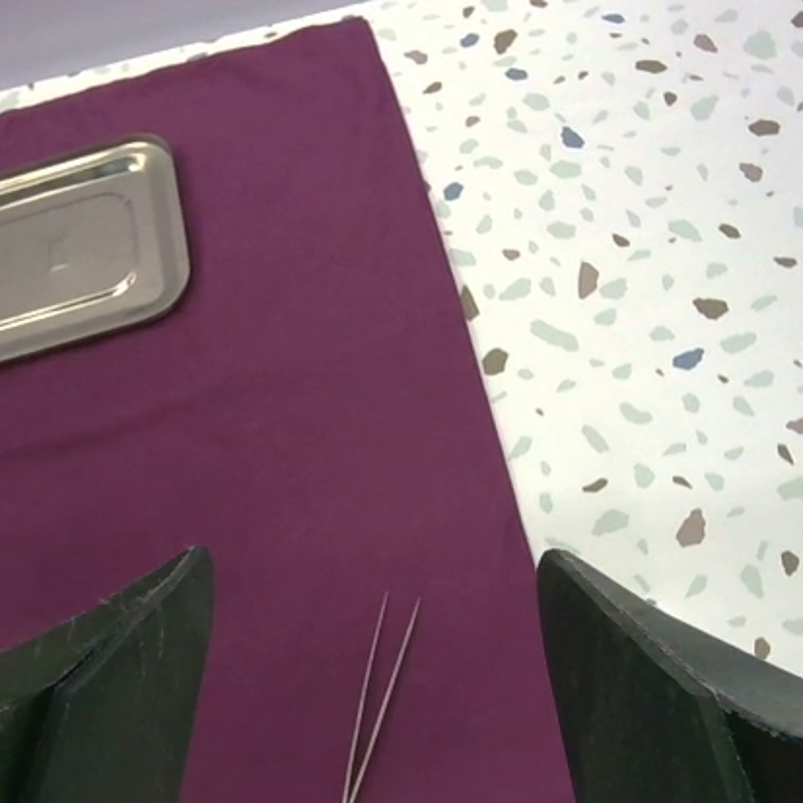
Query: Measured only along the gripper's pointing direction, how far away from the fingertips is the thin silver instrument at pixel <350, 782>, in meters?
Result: Moving straight along its axis, the tool tip reaches the level of the thin silver instrument at pixel <350, 782> after 0.040 m.
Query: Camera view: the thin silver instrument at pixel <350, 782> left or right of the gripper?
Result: For alignment with the thin silver instrument at pixel <350, 782>, the direction of travel is left.
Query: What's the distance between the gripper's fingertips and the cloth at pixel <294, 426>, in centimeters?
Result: The separation between the fingertips and the cloth at pixel <294, 426> measures 30.5 cm.
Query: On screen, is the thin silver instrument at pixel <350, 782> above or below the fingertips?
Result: In the photo, the thin silver instrument at pixel <350, 782> is below the fingertips.
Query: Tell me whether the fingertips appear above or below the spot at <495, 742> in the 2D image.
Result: In the 2D image, the fingertips are above the spot at <495, 742>.
